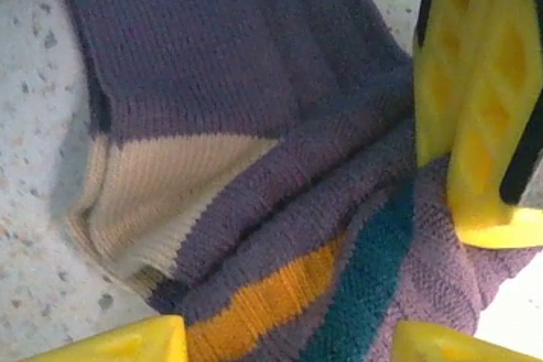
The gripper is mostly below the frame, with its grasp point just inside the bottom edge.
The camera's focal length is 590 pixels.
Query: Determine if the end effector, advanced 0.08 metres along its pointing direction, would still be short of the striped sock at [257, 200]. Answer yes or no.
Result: no
